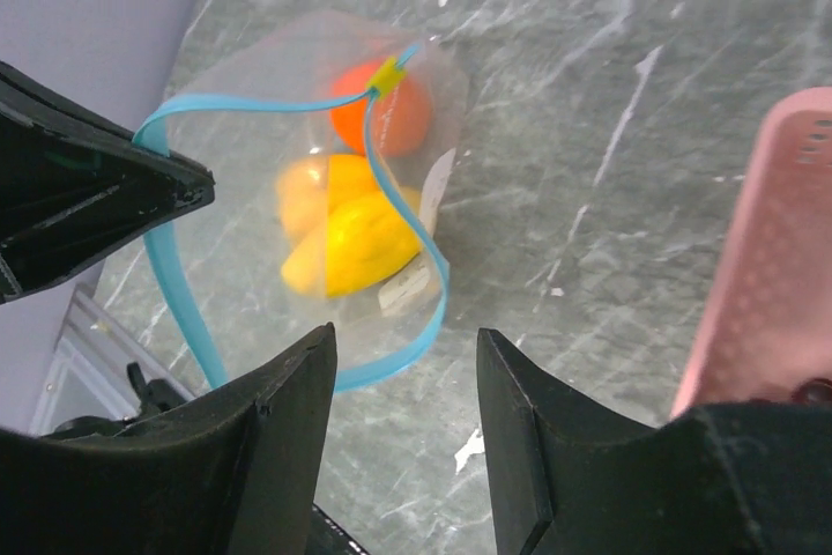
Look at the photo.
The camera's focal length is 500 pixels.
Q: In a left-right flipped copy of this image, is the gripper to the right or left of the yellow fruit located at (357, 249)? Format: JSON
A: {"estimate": "left"}
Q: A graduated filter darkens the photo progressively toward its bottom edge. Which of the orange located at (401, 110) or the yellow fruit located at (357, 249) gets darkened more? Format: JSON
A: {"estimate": "the yellow fruit"}
